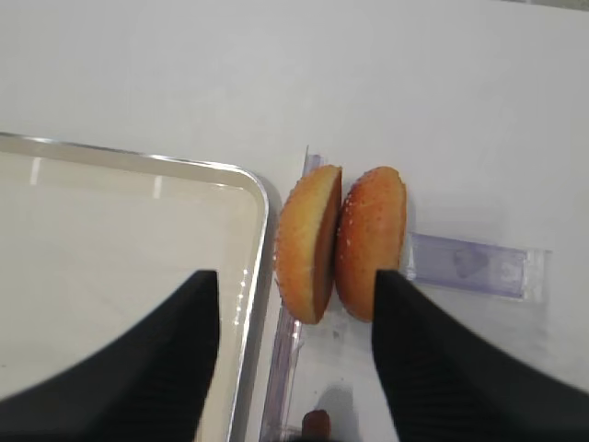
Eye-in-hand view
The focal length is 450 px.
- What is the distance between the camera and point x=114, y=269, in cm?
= 33.5
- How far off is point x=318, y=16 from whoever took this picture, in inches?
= 14.3
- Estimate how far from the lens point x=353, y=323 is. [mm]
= 321
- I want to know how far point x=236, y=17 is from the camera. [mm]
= 365
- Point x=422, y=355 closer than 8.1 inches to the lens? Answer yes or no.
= Yes
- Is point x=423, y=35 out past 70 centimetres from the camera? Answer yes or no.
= No
